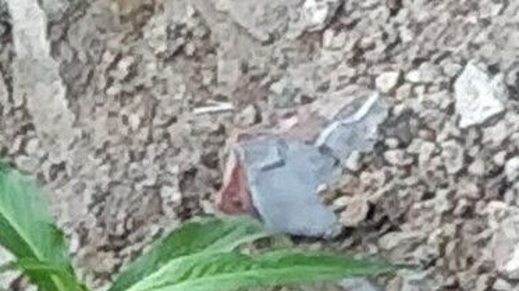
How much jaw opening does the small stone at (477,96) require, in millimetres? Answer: roughly 13mm
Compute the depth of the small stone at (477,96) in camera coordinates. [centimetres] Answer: Estimated at 70.0cm.
